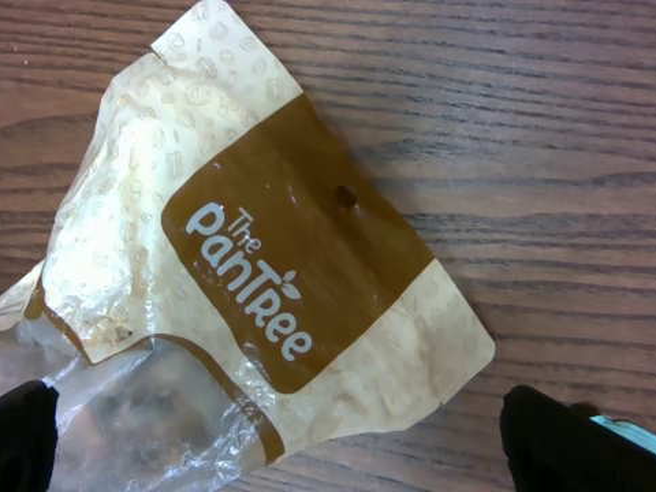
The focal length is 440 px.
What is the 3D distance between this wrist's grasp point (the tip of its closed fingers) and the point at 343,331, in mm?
47

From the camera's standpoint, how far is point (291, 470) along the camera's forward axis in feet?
0.589

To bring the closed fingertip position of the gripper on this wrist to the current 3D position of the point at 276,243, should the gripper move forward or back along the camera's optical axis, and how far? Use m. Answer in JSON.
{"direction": "forward", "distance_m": 0.038}

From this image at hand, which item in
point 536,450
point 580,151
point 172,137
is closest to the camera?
point 536,450

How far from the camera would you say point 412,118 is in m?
0.152

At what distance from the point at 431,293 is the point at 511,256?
31 mm

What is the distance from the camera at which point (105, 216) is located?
0.130m

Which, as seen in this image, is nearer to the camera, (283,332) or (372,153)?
(283,332)

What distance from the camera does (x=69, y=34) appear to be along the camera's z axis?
0.518 feet

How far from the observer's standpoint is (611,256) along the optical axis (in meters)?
0.154

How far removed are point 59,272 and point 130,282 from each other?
0.024 metres

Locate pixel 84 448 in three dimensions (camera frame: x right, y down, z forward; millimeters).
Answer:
(-85, 71, 147)

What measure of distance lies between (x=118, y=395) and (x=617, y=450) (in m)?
0.134

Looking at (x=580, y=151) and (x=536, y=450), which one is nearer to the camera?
(x=536, y=450)

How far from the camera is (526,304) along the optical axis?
159mm

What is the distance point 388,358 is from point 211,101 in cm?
9.9

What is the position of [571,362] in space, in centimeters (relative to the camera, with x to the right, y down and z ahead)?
(8.5, 4.1, 16.1)

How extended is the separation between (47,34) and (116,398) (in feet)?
0.450

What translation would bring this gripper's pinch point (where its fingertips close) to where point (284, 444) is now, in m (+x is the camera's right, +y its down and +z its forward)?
(-0.006, 0.031, 0.050)

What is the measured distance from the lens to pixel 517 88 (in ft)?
0.485

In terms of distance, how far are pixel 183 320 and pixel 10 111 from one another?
11.7 cm

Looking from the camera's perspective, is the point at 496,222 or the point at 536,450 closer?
the point at 536,450

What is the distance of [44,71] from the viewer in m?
0.161

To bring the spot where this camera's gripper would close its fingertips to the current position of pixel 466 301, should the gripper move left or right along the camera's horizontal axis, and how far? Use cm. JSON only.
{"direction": "right", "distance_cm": 5.6}

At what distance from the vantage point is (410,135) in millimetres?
153

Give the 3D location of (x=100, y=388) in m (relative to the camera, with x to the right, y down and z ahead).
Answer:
(-0.075, 0.047, 0.140)

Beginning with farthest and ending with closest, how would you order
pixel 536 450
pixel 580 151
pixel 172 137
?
pixel 580 151
pixel 172 137
pixel 536 450
